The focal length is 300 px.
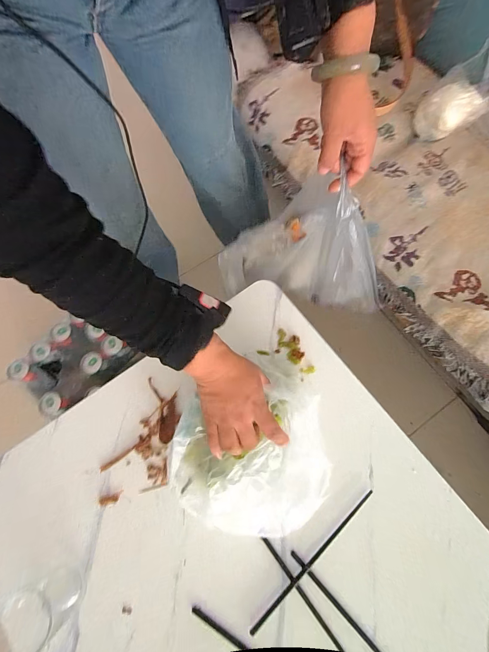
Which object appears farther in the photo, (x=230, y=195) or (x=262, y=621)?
(x=230, y=195)

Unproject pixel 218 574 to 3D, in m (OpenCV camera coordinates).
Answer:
(-0.036, 0.341, 0.415)

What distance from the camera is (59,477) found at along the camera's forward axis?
45.0 centimetres

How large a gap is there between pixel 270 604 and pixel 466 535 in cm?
28.5

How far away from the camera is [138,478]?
1.478 feet

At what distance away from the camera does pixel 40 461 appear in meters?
0.46

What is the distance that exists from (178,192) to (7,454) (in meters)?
0.97

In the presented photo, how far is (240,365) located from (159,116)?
0.46 m

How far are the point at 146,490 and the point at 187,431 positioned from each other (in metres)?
0.14

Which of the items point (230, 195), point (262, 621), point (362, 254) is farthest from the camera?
point (230, 195)

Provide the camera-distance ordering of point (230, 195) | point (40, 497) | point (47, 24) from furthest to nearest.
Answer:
point (230, 195), point (40, 497), point (47, 24)

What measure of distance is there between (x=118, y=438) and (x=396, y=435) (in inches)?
16.86

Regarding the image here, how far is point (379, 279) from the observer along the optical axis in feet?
2.12

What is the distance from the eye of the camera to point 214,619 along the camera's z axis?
0.40 meters

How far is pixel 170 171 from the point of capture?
1.10 metres

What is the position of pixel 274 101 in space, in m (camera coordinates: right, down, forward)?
(0.074, -0.554, 0.745)

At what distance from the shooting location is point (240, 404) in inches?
14.25

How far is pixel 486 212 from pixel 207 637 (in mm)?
889

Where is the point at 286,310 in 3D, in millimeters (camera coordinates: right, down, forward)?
(75, -28, 534)

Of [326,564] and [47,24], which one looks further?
[326,564]

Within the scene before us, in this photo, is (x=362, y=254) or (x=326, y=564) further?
(x=362, y=254)

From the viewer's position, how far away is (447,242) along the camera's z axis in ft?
2.02

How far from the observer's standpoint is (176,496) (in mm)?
442
